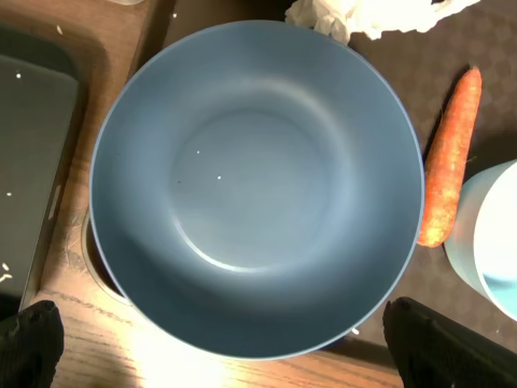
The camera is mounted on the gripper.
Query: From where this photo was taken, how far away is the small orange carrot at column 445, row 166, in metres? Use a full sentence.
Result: The small orange carrot at column 445, row 166 appears at a camera distance of 0.244 m.
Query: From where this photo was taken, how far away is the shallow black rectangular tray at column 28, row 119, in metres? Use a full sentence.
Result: The shallow black rectangular tray at column 28, row 119 appears at a camera distance of 0.238 m.
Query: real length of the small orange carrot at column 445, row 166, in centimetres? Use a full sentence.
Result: The longest visible dimension of the small orange carrot at column 445, row 166 is 12.7 cm.
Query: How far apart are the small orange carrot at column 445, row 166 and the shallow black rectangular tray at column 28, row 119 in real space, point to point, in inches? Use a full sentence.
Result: The small orange carrot at column 445, row 166 and the shallow black rectangular tray at column 28, row 119 sit about 11.5 in from each other.
